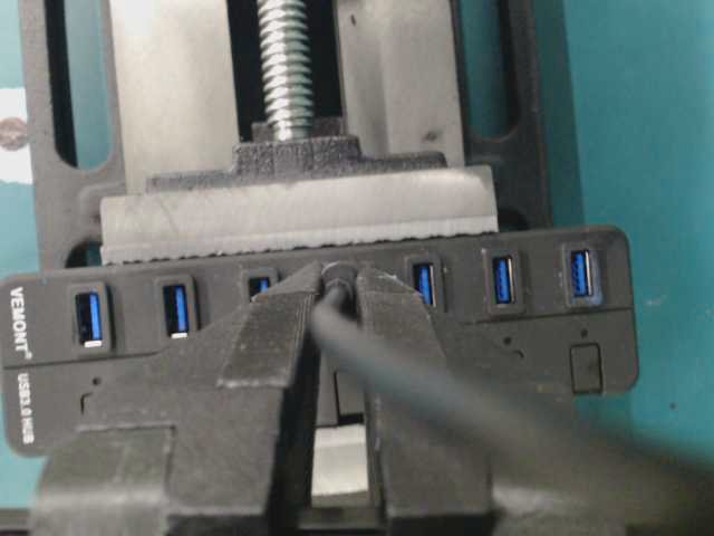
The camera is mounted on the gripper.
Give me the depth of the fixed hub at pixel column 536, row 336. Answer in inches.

Somewhere near 7.3 in.

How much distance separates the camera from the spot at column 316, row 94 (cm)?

20.7 cm from the camera.

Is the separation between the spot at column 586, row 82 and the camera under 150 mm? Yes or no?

no

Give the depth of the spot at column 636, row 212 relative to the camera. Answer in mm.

The depth is 246 mm.

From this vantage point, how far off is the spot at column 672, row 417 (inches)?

Around 9.8 in.

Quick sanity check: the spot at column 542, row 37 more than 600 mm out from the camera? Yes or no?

no

